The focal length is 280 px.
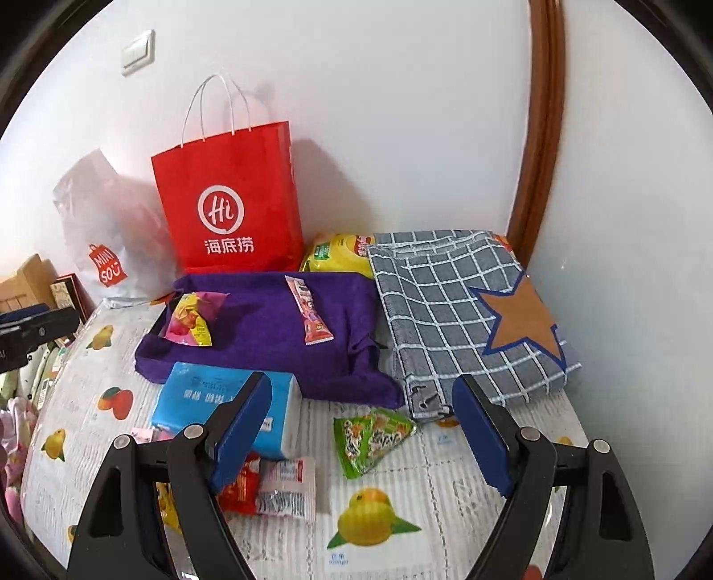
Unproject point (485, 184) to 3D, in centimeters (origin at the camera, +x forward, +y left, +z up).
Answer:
(48.6, -25.6, 24.4)

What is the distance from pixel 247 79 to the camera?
32.4 centimetres

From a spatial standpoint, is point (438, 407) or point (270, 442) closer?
point (270, 442)

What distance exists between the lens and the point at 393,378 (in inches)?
13.05

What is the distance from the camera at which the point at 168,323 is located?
35.8 centimetres

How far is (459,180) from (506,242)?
16.0cm

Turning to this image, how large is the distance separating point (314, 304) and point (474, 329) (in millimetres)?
242

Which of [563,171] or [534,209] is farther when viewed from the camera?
[534,209]

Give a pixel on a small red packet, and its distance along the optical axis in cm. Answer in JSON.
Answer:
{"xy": [243, 484], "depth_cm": 19.8}

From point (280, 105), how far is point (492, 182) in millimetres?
433

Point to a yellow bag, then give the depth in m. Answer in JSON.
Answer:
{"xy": [339, 252], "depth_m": 0.475}

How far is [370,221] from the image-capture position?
528mm

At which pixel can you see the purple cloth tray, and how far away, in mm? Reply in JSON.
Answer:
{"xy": [268, 330], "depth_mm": 387}

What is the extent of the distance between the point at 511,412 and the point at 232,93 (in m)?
0.651

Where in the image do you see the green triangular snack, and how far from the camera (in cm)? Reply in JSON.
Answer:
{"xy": [372, 437], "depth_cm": 22.9}

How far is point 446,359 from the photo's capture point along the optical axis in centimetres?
31.5

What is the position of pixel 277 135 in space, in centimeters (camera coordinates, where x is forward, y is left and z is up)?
(30.3, 11.0, 22.3)

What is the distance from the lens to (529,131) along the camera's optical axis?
39.8 centimetres

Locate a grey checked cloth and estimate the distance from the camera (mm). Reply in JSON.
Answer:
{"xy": [437, 308], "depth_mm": 389}

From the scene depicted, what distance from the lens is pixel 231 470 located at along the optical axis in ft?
0.212

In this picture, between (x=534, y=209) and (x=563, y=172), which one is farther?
(x=534, y=209)

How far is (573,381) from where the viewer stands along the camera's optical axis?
1.292 feet

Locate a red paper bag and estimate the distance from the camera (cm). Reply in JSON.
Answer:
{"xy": [232, 201], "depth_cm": 36.6}
